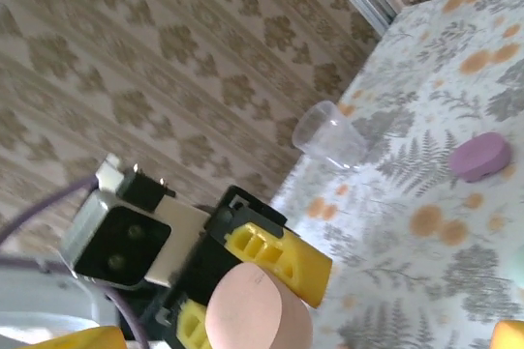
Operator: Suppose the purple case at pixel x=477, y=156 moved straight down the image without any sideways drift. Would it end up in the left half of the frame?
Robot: no
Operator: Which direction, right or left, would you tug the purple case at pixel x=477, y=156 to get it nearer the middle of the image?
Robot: left
